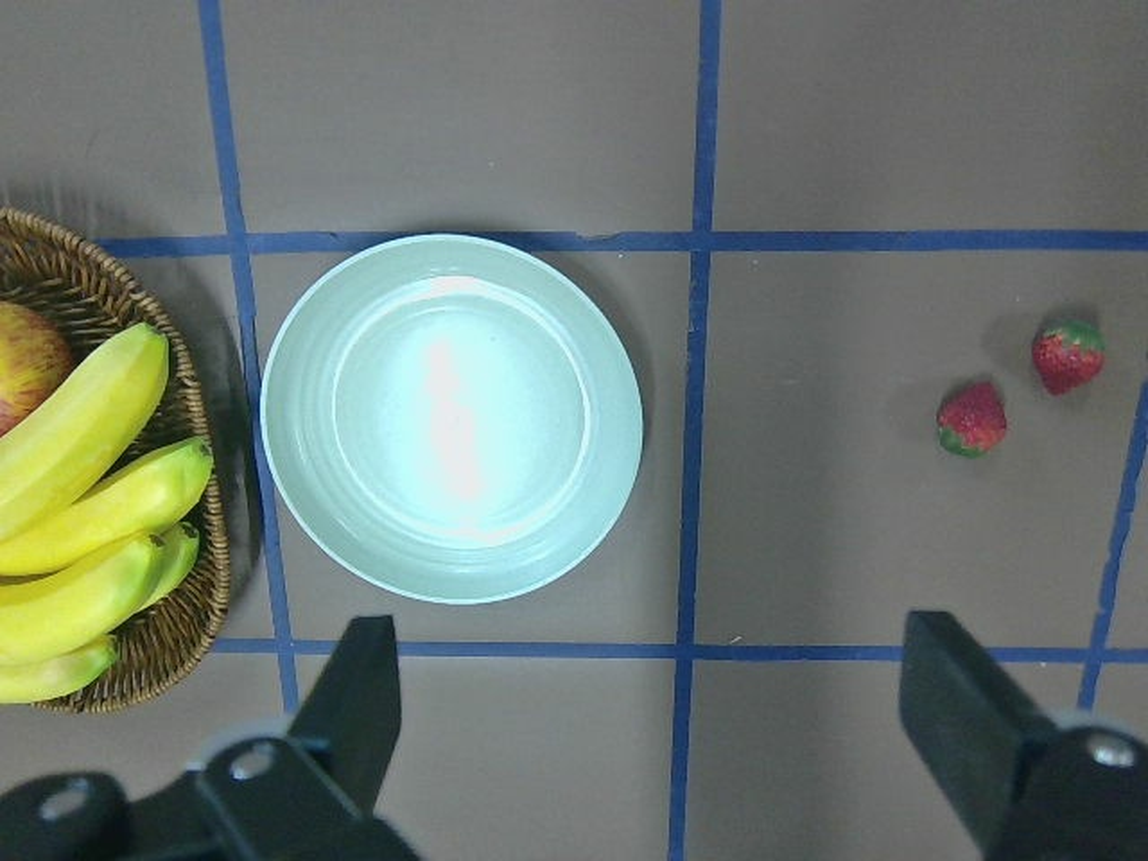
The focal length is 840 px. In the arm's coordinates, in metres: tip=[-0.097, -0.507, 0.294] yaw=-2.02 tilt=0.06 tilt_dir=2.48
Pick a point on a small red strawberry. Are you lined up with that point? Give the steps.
Small red strawberry: pixel (1069, 348)
Where the gripper would land: (630, 361)
Gap right in the picture ≈ 0.217 m
Gap up in the picture ≈ 0.003 m
Picture right, in the arm's axes = (cos(yaw), sin(yaw)) = (cos(-2.02), sin(-2.02)) = (-0.434, -0.901)
Picture up, in the arm's axes = (-sin(yaw), cos(yaw)) = (0.901, -0.434)
Move = gap right × picture right + gap up × picture up = 0.217 × (-0.434, -0.901) + 0.003 × (0.901, -0.434) = (-0.091, -0.197) m
New position = tip + move = (-0.097, -0.507) + (-0.091, -0.197) = (-0.188, -0.704) m
Distance to move = √((-0.091)² + (-0.197)²) = 0.217 m
Lined up (within 0.02 m)? 0.217 ≥ 0.02, so no
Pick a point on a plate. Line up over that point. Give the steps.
Plate: pixel (452, 404)
Where the gripper would land: (630, 361)
Gap right in the picture ≈ -0.094 m
Gap up in the picture ≈ -0.024 m
Picture right, in the arm's axes = (cos(yaw), sin(yaw)) = (cos(-2.02), sin(-2.02)) = (-0.434, -0.901)
Picture up, in the arm's axes = (-sin(yaw), cos(yaw)) = (0.901, -0.434)
Move = gap right × picture right + gap up × picture up = -0.094 × (-0.434, -0.901) + (-0.024) × (0.901, -0.434) = (0.019, 0.095) m
New position = tip + move = (-0.097, -0.507) + (0.019, 0.095) = (-0.078, -0.412) m
Distance to move = √(0.019² + 0.095²) = 0.097 m
Lined up before moving (within 0.02 m)? 0.097 ≥ 0.02, so no
